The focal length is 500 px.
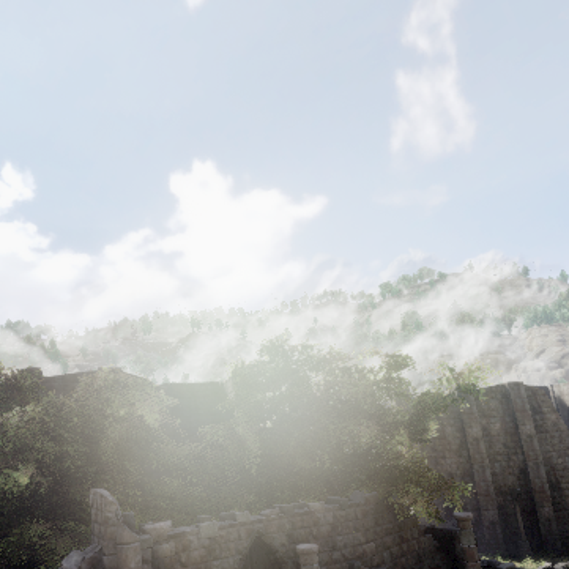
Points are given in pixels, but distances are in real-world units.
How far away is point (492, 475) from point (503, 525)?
357cm

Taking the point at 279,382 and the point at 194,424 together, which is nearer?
the point at 279,382

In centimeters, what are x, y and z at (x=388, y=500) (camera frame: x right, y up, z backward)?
(377, -833, -1939)

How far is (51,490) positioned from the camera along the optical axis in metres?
15.9

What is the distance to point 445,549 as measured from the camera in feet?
68.7

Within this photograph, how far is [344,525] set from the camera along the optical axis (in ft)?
59.4

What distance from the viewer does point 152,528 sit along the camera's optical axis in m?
13.9

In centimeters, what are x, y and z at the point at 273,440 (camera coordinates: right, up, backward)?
(-61, -671, -2096)

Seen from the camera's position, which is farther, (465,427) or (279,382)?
(465,427)

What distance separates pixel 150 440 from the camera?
1675cm

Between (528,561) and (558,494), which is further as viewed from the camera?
(558,494)

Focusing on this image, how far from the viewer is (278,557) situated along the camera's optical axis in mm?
16132

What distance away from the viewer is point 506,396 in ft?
139

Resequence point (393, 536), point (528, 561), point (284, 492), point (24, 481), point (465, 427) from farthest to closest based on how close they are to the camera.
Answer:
point (465, 427) → point (528, 561) → point (284, 492) → point (393, 536) → point (24, 481)

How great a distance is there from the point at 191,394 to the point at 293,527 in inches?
917

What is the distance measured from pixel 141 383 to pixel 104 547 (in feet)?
25.3

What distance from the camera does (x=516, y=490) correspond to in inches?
1474

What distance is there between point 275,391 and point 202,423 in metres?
21.8

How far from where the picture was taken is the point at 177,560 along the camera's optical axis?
14.1 meters

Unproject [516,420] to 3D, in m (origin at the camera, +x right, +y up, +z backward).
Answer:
(17.75, -11.02, -41.60)

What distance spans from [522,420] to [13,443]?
125ft

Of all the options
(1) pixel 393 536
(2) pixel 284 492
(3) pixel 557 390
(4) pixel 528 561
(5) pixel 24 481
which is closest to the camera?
(5) pixel 24 481

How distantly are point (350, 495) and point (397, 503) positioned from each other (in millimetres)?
2001
